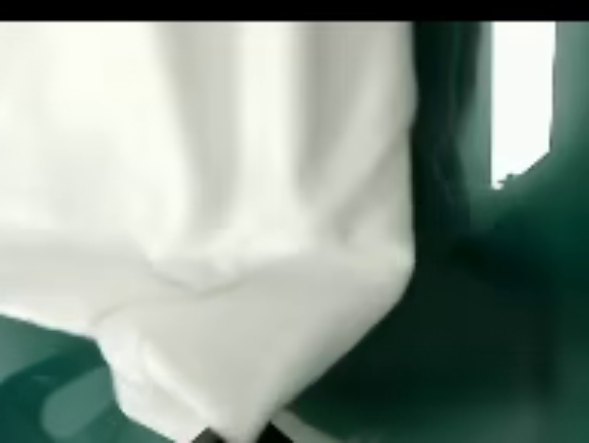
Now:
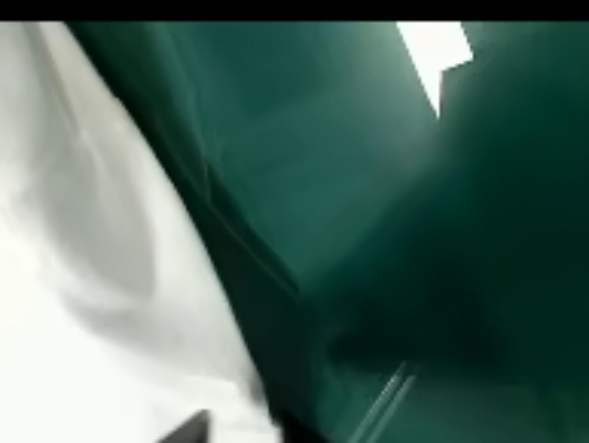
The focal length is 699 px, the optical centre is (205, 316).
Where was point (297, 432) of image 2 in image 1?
on the gripper
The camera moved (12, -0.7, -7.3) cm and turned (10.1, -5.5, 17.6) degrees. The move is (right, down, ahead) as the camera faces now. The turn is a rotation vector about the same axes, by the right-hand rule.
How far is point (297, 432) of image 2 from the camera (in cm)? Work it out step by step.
Match in image 1: it moves with the camera, so can't triangulate
Estimated depth: about 15.0 cm
